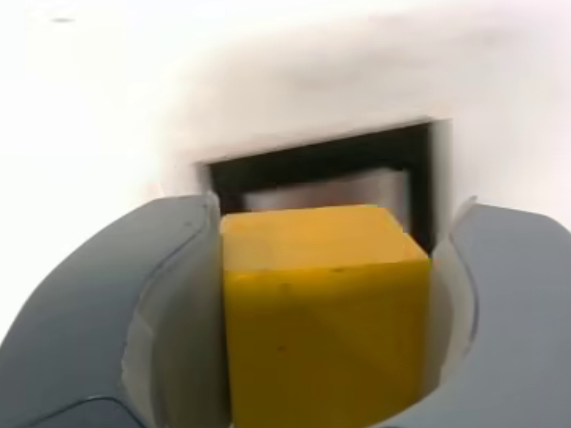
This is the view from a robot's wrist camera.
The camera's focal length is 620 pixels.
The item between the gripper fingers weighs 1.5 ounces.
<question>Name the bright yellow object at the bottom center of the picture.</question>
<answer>A cube-shaped block</answer>
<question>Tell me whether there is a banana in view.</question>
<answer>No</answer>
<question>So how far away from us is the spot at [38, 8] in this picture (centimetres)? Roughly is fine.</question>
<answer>22</answer>
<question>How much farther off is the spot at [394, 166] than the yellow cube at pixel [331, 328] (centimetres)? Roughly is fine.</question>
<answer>15</answer>
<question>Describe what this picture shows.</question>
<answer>A yellow block sits between two grey gripper fingers, with a blurry black square outline on a white surface behind it.</answer>
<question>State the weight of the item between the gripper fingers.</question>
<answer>1.5 ounces</answer>
